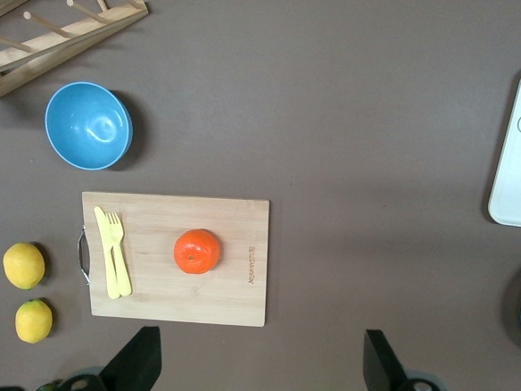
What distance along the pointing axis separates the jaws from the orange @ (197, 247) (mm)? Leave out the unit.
392

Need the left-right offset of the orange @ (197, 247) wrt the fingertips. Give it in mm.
left by 131

